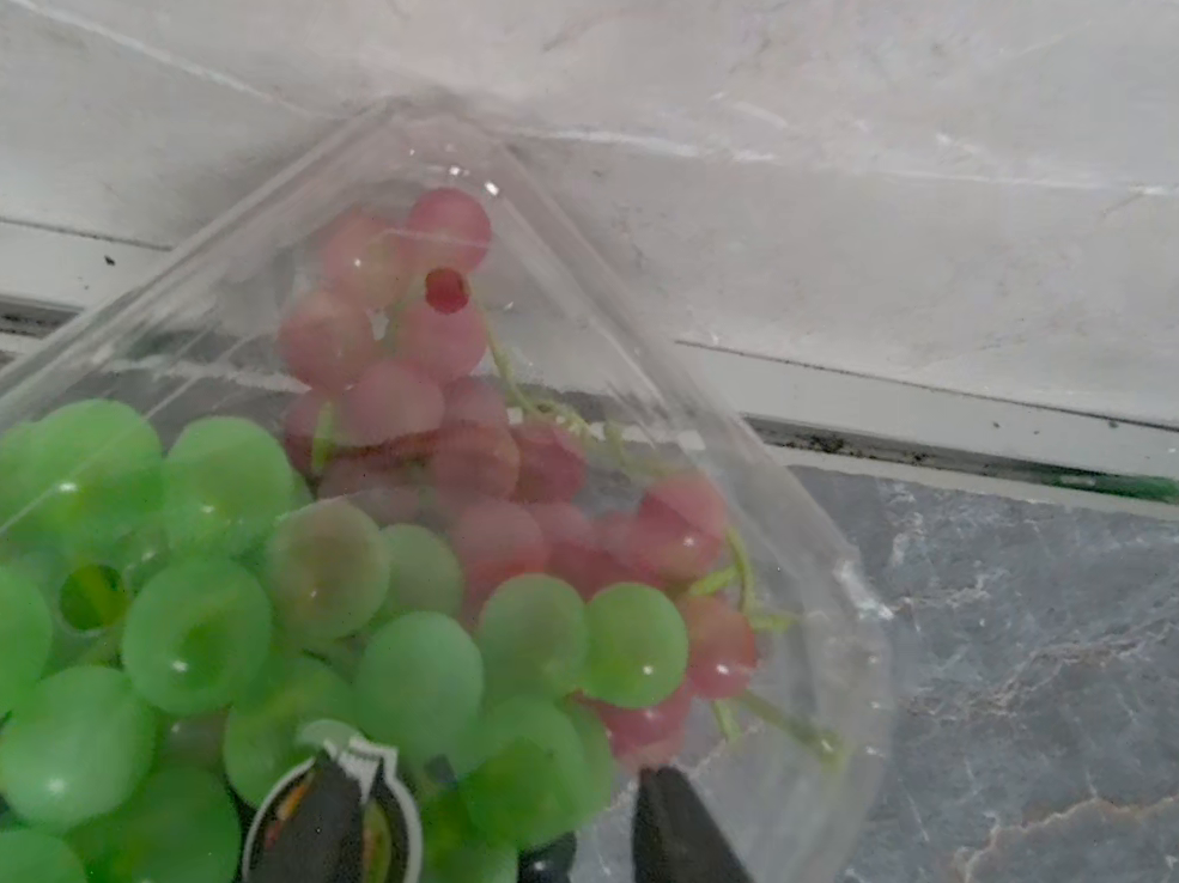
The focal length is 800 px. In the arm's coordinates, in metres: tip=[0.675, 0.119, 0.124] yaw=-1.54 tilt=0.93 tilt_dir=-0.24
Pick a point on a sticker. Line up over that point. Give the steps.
Sticker: at (389, 808)
Spot straight below the gripper: (367, 765)
Offset right in the image ≈ -0.017 m, after correcting for the viewing angle (in raw pixels, the point is right of the landing spot)
Offset up in the image ≈ 0.001 m
Image right, in the arm's axes = (cos(yaw), sin(yaw)) = (cos(-1.54), sin(-1.54)) = (0.031, -1.000)
Image up, in the arm's axes = (-sin(yaw), cos(yaw)) = (1.000, 0.031)
Move = offset right * image right + offset up * image up = -0.017 * (0.031, -1.000) + 0.001 * (1.000, 0.031) = (0.000, 0.017) m
New position = tip + move = (0.675, 0.119) + (0.000, 0.017) = (0.675, 0.136) m
Distance to move = sqrt(0.000^2 + 0.017^2) = 0.017 m
Already lined up (within 0.02 m)? 0.017 < 0.02, so yes
